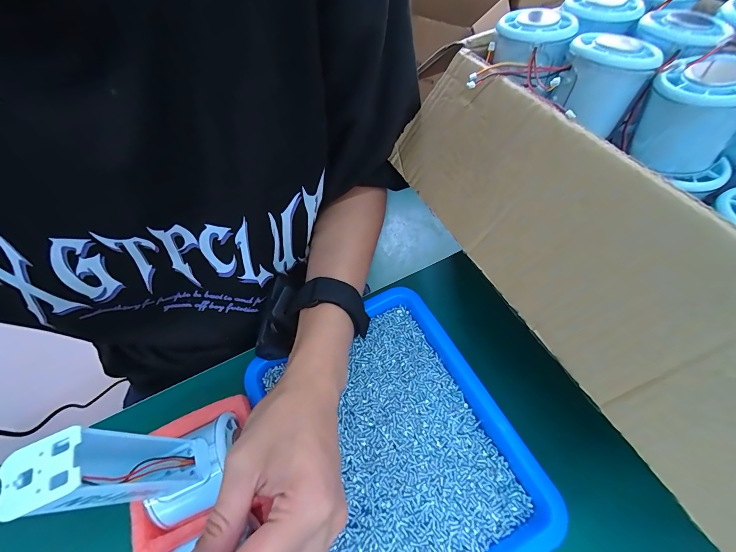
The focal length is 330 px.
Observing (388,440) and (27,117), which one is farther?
(388,440)

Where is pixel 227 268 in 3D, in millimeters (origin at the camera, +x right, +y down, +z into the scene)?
(-120, -6, 283)

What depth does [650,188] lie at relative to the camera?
0.176 m

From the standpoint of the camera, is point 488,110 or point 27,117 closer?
point 27,117

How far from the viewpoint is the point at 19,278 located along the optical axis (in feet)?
0.732

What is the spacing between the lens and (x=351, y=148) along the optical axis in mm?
262

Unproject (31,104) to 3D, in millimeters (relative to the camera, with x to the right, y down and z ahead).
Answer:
(-157, -80, 155)

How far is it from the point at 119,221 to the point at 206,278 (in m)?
0.086

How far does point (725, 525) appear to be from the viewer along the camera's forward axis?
0.493ft

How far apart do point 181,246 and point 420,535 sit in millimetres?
280

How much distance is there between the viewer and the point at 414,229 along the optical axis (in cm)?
129.5

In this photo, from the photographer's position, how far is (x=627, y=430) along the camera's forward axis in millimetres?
176

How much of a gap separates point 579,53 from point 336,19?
0.167 meters

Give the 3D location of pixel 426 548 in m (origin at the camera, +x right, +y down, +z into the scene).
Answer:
(0.040, 0.188, 0.228)

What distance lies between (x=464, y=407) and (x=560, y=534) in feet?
0.312

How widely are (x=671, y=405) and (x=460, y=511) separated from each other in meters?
0.154

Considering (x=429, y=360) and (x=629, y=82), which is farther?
(x=429, y=360)

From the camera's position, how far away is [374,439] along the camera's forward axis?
0.871 feet

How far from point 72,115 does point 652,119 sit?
1.201ft

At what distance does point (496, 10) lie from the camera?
143.9cm

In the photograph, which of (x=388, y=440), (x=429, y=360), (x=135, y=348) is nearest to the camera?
(x=388, y=440)

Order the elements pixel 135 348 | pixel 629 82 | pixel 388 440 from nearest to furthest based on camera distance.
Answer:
1. pixel 629 82
2. pixel 388 440
3. pixel 135 348

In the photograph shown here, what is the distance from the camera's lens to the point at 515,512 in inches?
9.22
